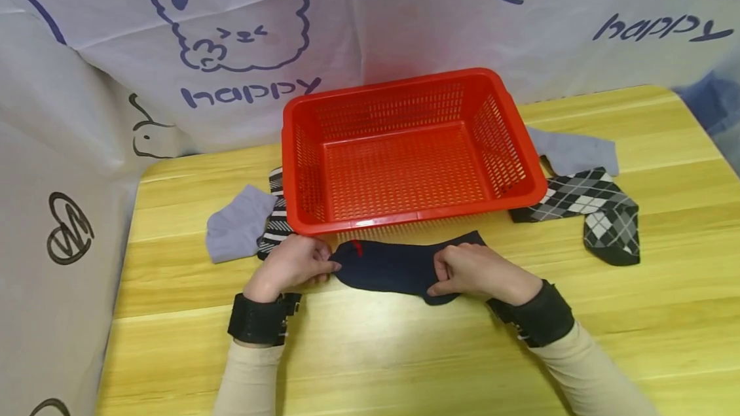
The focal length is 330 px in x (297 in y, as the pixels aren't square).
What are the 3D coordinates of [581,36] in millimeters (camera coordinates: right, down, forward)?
(302, -272, 474)

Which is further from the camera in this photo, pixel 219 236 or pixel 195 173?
pixel 195 173

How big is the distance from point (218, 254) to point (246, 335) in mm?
207

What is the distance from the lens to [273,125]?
0.596 m

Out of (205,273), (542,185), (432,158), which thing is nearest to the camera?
(542,185)

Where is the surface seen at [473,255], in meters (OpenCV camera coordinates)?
(0.130, 0.065, 0.420)

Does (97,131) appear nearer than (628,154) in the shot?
Yes

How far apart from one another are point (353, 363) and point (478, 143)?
0.434 metres

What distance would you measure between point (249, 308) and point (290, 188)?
184mm

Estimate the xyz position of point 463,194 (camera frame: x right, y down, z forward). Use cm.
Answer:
(15.7, -2.5, 55.6)

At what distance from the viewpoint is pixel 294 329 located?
19.26 inches

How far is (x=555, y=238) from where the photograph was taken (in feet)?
1.683

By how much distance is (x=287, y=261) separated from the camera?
0.413 meters

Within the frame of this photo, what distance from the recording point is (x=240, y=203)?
0.573 metres

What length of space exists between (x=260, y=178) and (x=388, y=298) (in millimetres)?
333

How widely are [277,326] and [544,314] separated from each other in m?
0.297

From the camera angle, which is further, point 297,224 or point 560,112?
point 560,112

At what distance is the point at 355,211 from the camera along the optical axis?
0.556m

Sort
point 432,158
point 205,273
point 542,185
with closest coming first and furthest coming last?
point 542,185
point 205,273
point 432,158

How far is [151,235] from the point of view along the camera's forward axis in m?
0.566

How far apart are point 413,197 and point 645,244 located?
0.345m

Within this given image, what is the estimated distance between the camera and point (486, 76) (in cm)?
51.3

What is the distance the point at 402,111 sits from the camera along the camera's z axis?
1.922 ft
